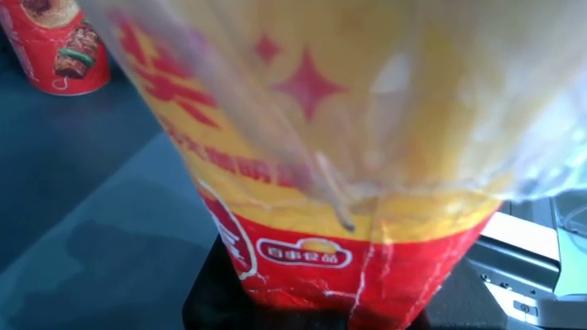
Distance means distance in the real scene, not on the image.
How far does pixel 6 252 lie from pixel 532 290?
1.572 ft

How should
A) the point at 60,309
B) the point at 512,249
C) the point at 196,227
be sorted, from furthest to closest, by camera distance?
the point at 512,249, the point at 196,227, the point at 60,309

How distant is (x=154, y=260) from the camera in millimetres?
225

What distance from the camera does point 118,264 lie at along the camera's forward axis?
21.7 cm

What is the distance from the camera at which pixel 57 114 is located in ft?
0.932

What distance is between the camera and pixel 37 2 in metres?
0.249

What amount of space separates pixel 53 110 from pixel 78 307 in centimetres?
17.9

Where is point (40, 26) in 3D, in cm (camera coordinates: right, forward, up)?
(-19.8, 26.0, 10.9)

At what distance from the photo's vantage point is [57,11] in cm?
25.7

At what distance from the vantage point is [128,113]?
30.4 centimetres

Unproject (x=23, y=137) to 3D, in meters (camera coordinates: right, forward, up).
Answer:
(-0.214, 0.261, 0.022)

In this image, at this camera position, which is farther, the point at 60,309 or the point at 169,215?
the point at 169,215

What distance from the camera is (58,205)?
233 millimetres

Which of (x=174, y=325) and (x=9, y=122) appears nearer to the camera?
(x=174, y=325)

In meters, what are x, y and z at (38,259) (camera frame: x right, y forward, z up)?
(-0.162, 0.207, -0.060)

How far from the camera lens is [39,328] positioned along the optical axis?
0.183 metres

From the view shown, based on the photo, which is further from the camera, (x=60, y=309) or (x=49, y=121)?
(x=49, y=121)

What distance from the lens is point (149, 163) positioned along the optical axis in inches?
10.84

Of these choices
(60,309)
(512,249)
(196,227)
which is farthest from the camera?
(512,249)

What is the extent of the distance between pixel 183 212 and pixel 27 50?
18.7 centimetres

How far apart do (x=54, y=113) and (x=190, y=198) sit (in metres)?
0.144

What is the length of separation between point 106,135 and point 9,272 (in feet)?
0.408

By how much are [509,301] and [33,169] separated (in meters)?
0.458
